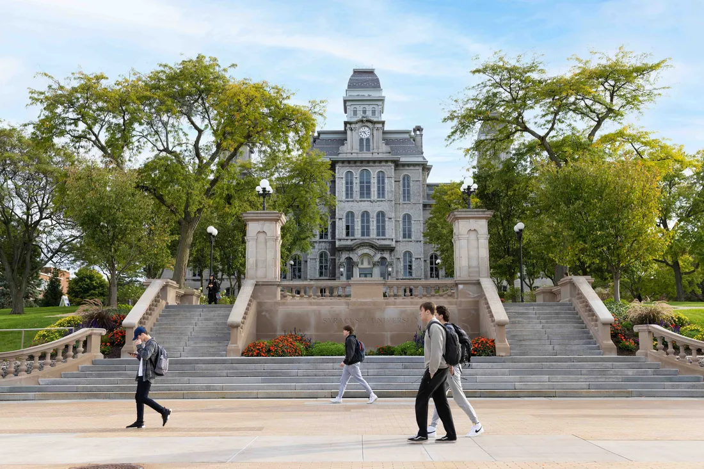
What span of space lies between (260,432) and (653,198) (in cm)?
2066

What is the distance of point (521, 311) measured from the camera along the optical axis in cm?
2253

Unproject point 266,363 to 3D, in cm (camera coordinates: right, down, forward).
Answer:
(-241, 363, 1798)

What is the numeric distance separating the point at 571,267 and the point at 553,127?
7.99 m

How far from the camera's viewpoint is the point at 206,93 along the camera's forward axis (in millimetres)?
31688

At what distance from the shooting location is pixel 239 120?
3070 cm

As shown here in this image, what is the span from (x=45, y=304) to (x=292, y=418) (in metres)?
49.7

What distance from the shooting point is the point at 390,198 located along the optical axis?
65.3 meters

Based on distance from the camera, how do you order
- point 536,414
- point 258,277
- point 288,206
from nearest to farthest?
point 536,414 < point 258,277 < point 288,206

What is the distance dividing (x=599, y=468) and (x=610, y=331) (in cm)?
1513

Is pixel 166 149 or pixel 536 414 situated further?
pixel 166 149

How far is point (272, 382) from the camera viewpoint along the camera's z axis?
54.2ft

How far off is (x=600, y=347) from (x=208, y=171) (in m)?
20.2

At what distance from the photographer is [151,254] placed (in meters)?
29.1

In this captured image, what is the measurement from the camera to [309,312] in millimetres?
22688

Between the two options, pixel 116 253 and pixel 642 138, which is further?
pixel 642 138

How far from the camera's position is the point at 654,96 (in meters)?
32.6

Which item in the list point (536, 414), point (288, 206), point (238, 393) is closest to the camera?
point (536, 414)

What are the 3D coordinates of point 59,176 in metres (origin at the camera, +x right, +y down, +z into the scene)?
(-14.23, -2.80, 30.95)

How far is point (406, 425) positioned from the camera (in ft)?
33.2

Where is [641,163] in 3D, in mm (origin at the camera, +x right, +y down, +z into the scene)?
(12096, -2967, 26594)

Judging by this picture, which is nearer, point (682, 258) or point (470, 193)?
point (470, 193)

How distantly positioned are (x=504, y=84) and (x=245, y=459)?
3097 centimetres
